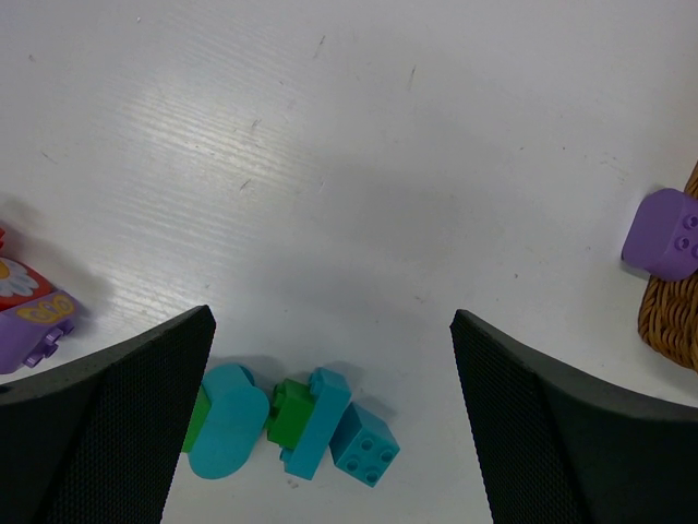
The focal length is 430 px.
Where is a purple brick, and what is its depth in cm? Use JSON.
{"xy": [660, 246], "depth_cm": 30.0}
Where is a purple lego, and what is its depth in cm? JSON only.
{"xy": [33, 326], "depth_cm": 21.6}
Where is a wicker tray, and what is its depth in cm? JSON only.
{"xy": [668, 322], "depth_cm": 31.5}
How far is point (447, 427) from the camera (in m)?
0.322
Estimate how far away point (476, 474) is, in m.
0.330
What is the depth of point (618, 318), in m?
0.337
